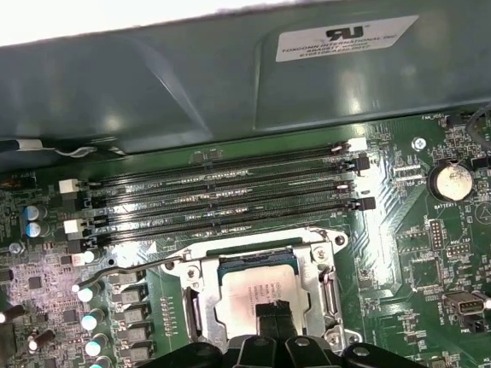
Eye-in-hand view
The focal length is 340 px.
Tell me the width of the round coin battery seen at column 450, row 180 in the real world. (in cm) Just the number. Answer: 2.4
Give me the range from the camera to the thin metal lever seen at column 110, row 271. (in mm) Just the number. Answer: 184
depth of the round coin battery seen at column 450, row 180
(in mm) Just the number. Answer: 183
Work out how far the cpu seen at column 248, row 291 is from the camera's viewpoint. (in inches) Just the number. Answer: 7.0
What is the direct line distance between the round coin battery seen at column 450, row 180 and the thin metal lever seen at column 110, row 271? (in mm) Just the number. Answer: 191
